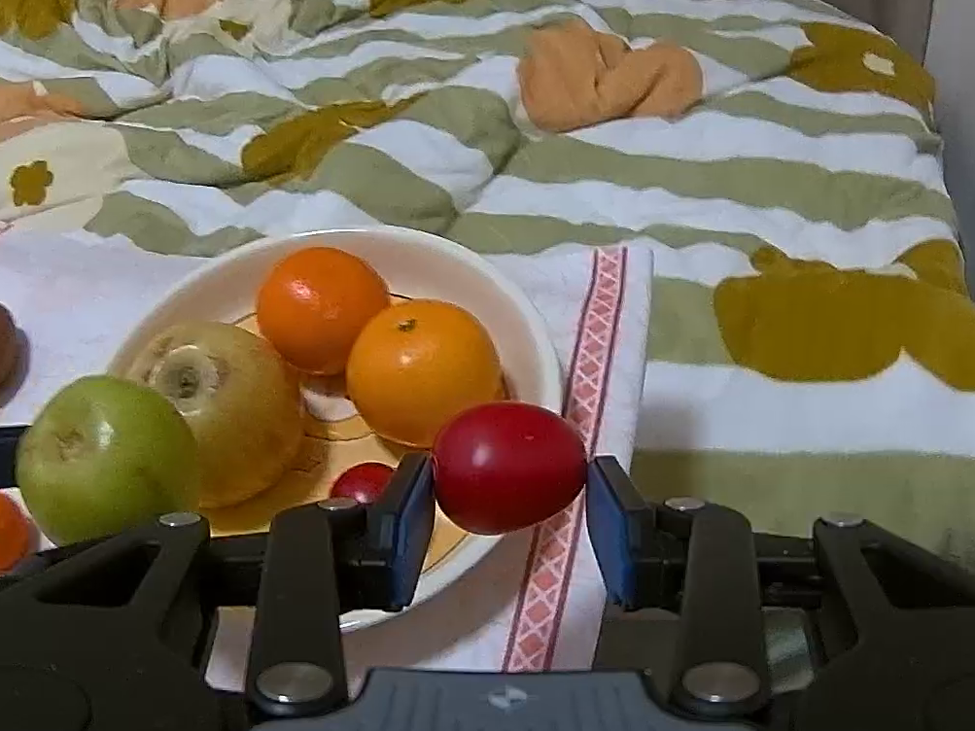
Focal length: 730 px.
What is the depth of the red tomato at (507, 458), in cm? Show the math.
True size: about 2.5 cm
Opposite edges: (496, 403), (521, 527)
Size in the image = sqrt((521 - 496)^2 + (527 - 403)^2) = 126 px
Distance from the camera = focal length * true size / size in the image = 730 * 2.5 / 126 = 14.5 cm
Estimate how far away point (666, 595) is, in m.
0.098
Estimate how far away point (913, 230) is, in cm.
59.2
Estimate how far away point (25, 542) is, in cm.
25.2
